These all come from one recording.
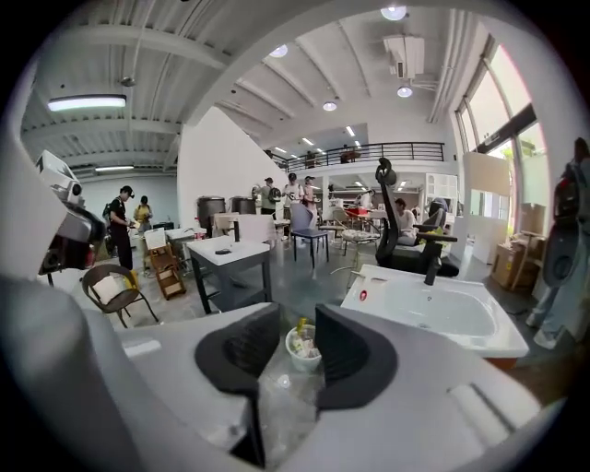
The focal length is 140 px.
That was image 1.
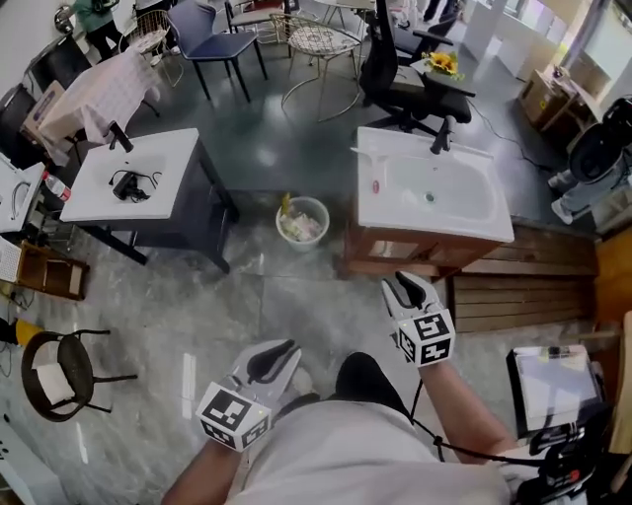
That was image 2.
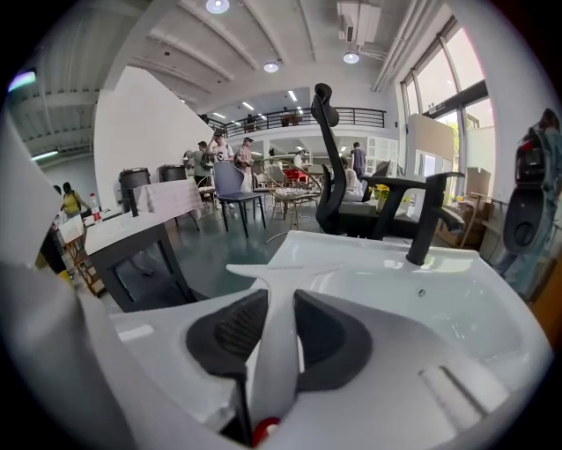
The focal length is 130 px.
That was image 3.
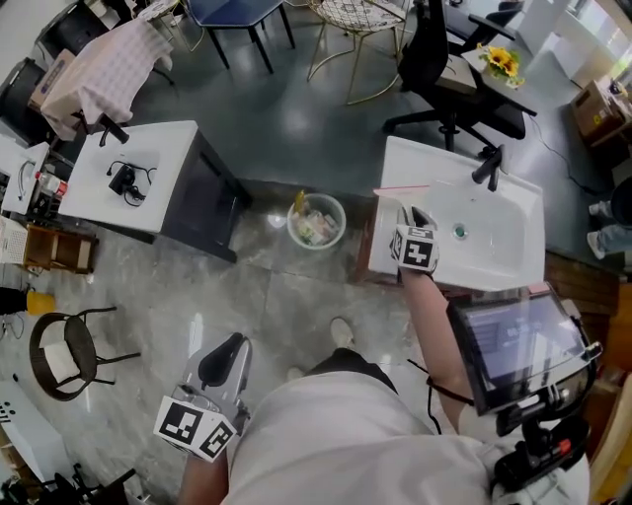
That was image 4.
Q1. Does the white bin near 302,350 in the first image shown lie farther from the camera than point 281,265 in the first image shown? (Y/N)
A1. N

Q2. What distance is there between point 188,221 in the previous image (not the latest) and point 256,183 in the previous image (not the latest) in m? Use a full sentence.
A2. The direct distance between point 188,221 in the previous image (not the latest) and point 256,183 in the previous image (not the latest) works out to 1.33 m.

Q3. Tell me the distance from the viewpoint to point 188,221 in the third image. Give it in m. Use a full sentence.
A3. Point 188,221 in the third image has a depth from the camera of 2.01 m.

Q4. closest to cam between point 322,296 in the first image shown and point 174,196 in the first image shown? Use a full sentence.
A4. Comparing point 322,296 in the first image shown with point 174,196 in the first image shown, the nearer to the camera is point 322,296 in the first image shown.

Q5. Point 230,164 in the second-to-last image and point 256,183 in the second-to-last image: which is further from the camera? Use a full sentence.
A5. Between point 230,164 in the second-to-last image and point 256,183 in the second-to-last image, the greater distance from the camera belongs to point 256,183 in the second-to-last image.

